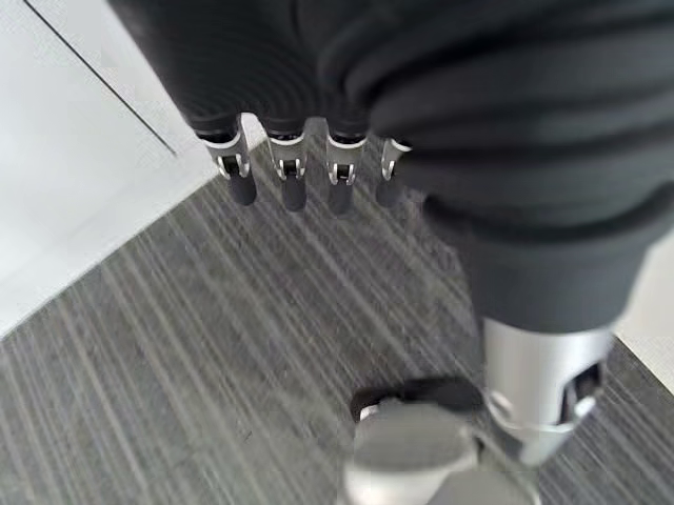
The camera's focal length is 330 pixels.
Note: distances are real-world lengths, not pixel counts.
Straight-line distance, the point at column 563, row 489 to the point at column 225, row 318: 57 cm.
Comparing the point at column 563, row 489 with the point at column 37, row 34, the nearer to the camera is the point at column 37, row 34.
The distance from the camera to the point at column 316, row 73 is 7 cm.
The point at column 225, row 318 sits 56 cm from the camera.
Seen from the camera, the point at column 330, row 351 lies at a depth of 53 cm.
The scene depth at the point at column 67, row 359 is 58 cm.
